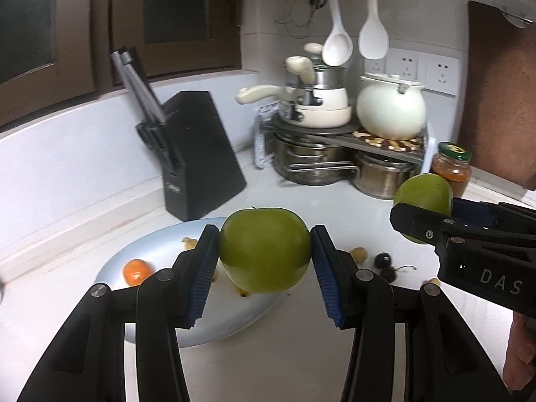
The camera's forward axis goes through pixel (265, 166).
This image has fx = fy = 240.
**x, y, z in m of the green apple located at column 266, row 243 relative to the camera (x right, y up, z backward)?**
(0.001, -0.031, -0.097)

